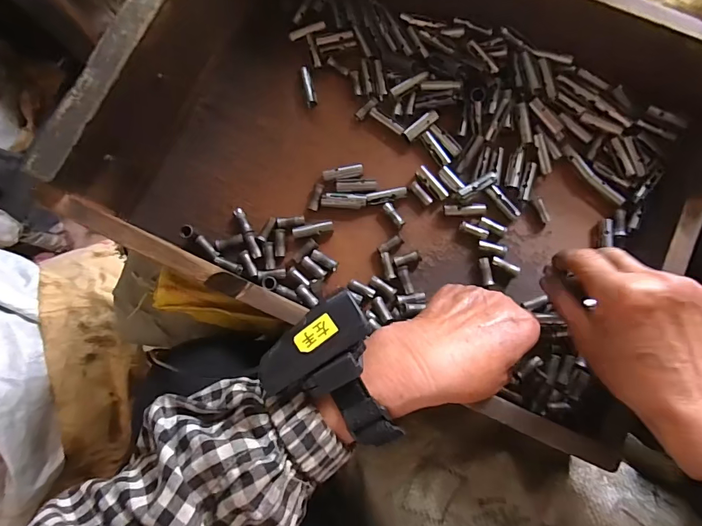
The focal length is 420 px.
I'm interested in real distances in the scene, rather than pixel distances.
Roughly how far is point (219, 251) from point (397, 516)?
270 millimetres

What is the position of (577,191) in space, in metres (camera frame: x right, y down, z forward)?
(0.208, -0.066, 0.382)

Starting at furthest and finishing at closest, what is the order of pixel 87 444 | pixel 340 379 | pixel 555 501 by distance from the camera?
1. pixel 87 444
2. pixel 555 501
3. pixel 340 379

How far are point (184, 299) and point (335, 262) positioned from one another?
0.14 m

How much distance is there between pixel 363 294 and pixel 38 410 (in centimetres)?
40.8

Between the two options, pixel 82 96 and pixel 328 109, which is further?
pixel 328 109

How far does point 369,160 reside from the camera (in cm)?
39.7

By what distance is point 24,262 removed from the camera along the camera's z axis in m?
0.60

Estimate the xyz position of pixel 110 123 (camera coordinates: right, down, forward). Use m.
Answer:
(-0.178, -0.103, 0.307)

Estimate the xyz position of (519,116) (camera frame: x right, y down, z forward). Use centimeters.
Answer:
(15.2, -13.2, 37.4)

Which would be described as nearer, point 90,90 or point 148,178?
point 90,90

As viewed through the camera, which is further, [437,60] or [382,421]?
[437,60]

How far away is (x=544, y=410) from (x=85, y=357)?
528mm

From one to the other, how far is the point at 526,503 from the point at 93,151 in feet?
1.42

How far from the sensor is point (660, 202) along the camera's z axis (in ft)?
1.16

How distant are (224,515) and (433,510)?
0.602ft

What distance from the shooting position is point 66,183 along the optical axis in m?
0.30

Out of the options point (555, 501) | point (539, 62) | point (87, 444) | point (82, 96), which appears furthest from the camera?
point (87, 444)

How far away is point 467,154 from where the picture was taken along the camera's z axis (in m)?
0.38

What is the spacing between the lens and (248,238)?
0.38m

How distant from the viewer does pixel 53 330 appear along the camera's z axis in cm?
51.5

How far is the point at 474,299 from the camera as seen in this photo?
296mm

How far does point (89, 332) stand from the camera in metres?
0.53
